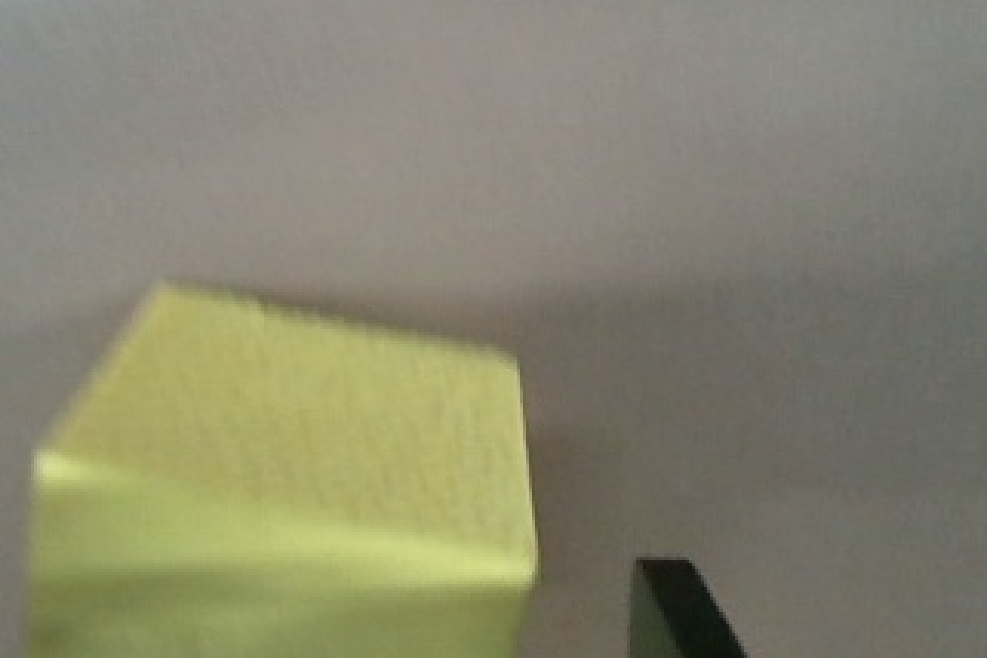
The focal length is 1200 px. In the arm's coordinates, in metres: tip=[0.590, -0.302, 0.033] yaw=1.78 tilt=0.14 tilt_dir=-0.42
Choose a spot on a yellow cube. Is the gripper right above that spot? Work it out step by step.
Yellow cube: at (275, 616)
Going straight down, the gripper lands at: (282, 620)
Gap right in the image ≈ 0.002 m
Gap up in the image ≈ 0.014 m
Image right, in the arm's axes = (cos(yaw), sin(yaw)) = (cos(1.78), sin(1.78)) = (-0.208, 0.978)
Image up, in the arm's axes = (-sin(yaw), cos(yaw)) = (-0.978, -0.208)
Move = gap right · image right + gap up · image up = 0.002 · (-0.208, 0.978) + 0.014 · (-0.978, -0.208) = (-0.014, -0.001) m
Goal = tip + move = (0.590, -0.302) + (-0.014, -0.001) = (0.576, -0.303) m
Length of the move = √((-0.014)² + (-0.001)²) = 0.014 m
Lined up (within 0.02 m)? 0.014 < 0.02, so yes
